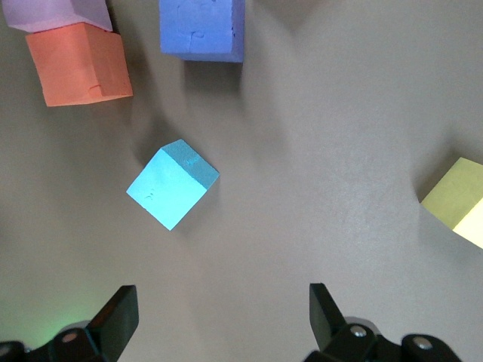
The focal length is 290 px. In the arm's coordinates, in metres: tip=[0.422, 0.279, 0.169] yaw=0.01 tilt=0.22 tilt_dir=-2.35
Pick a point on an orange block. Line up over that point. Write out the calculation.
Orange block: pixel (79, 60)
Going straight down, the gripper lands at: (256, 194)
Error right in the image ≈ -0.152 m
Error up in the image ≈ 0.138 m
Image right, in the arm's axes = (cos(yaw), sin(yaw)) = (cos(0.01), sin(0.01)) = (1.000, 0.010)
Image up, in the arm's axes = (-sin(yaw), cos(yaw)) = (-0.010, 1.000)
Move = error right × image right + error up × image up = -0.152 × (1.000, 0.010) + 0.138 × (-0.010, 1.000) = (-0.153, 0.136) m
Target = tip + move = (0.422, 0.279) + (-0.153, 0.136) = (0.269, 0.415) m
Distance to move = √((-0.153)² + 0.136²) = 0.205 m
Lined up before moving (within 0.02 m)? 0.205 ≥ 0.02, so no
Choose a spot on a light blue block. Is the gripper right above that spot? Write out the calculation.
Light blue block: pixel (176, 177)
Going straight down, the gripper lands at: (256, 194)
Error right in the image ≈ -0.068 m
Error up in the image ≈ 0.034 m
Image right, in the arm's axes = (cos(yaw), sin(yaw)) = (cos(0.01), sin(0.01)) = (1.000, 0.010)
Image up, in the arm's axes = (-sin(yaw), cos(yaw)) = (-0.010, 1.000)
Move = error right × image right + error up × image up = -0.068 × (1.000, 0.010) + 0.034 × (-0.010, 1.000) = (-0.068, 0.033) m
Target = tip + move = (0.422, 0.279) + (-0.068, 0.033) = (0.354, 0.312) m
Distance to move = √((-0.068)² + 0.033²) = 0.076 m
Lined up (within 0.02 m)? 0.076 ≥ 0.02, so no
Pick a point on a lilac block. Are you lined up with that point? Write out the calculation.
Lilac block: pixel (29, 15)
Going straight down, the gripper lands at: (256, 194)
Error right in the image ≈ -0.181 m
Error up in the image ≈ 0.171 m
Image right, in the arm's axes = (cos(yaw), sin(yaw)) = (cos(0.01), sin(0.01)) = (1.000, 0.010)
Image up, in the arm's axes = (-sin(yaw), cos(yaw)) = (-0.010, 1.000)
Move = error right × image right + error up × image up = -0.181 × (1.000, 0.010) + 0.171 × (-0.010, 1.000) = (-0.183, 0.169) m
Target = tip + move = (0.422, 0.279) + (-0.183, 0.169) = (0.239, 0.448) m
Distance to move = √((-0.183)² + 0.169²) = 0.249 m
Lined up (within 0.02 m)? 0.249 ≥ 0.02, so no
